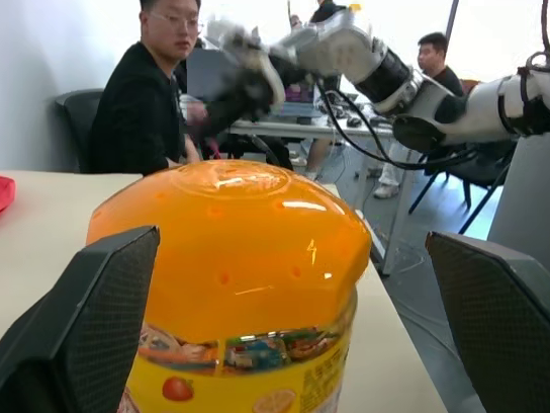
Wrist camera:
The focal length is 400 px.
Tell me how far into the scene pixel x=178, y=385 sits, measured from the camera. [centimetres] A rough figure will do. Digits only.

15

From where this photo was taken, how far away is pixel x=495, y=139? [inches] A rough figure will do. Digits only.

17

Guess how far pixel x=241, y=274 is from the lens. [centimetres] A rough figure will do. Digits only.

14

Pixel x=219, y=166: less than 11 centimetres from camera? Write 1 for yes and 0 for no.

0

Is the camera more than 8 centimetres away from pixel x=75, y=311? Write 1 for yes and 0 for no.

0

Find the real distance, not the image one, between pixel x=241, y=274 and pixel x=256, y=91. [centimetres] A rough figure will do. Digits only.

33

